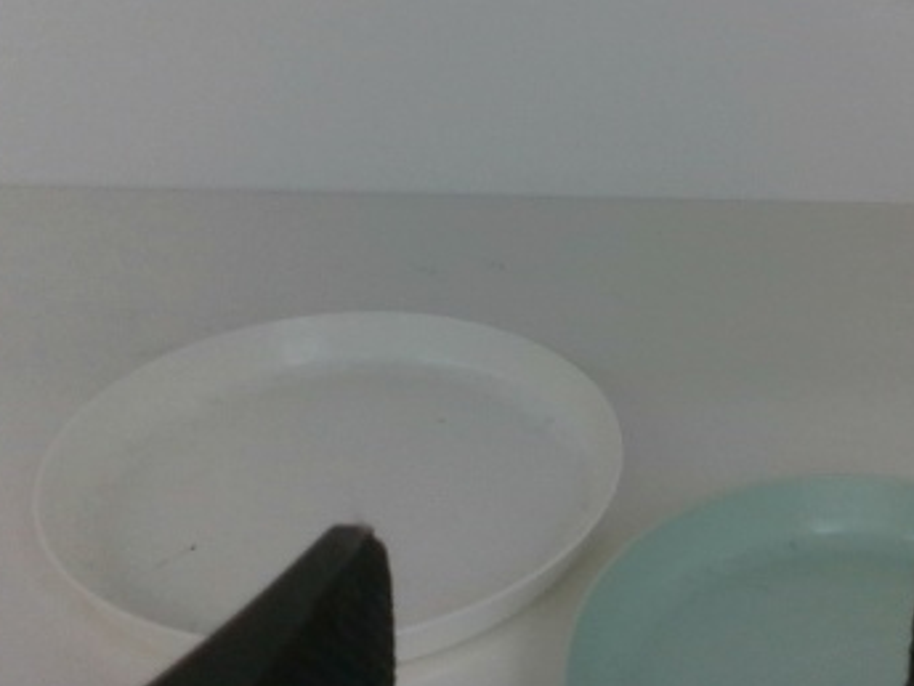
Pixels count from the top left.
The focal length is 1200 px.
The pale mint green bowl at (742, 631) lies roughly 253 mm from the fingertips.
